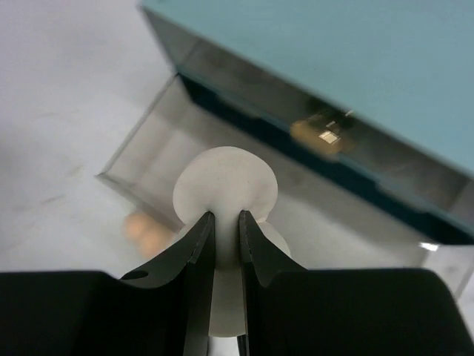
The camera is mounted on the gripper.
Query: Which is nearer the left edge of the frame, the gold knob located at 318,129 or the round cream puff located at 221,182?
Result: the round cream puff
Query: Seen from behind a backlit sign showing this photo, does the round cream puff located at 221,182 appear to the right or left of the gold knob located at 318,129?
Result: right
